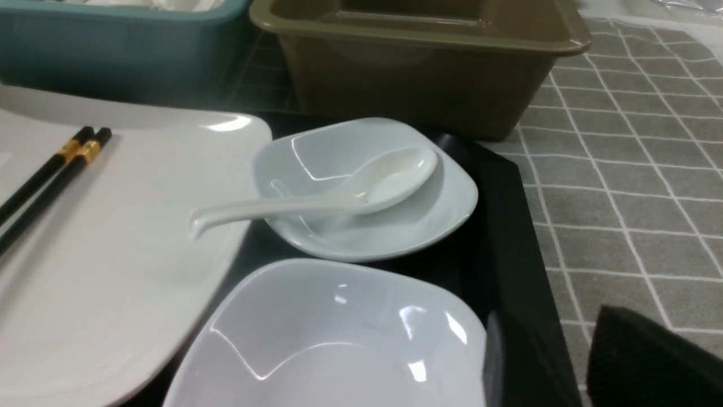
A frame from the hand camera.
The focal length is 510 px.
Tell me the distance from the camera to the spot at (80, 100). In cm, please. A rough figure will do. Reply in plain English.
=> The camera sees the spot at (80, 100) at a depth of 38 cm.
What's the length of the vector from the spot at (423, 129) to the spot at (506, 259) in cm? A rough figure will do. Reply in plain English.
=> Straight-line distance, the spot at (423, 129) to the spot at (506, 259): 14 cm.
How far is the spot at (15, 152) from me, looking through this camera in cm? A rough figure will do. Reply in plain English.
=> The camera is separated from the spot at (15, 152) by 36 cm.
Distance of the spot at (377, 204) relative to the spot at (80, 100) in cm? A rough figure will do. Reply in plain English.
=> Measured point to point, the spot at (80, 100) and the spot at (377, 204) are 24 cm apart.
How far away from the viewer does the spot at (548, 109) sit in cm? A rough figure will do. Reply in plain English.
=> From the viewpoint of this photo, the spot at (548, 109) is 44 cm away.
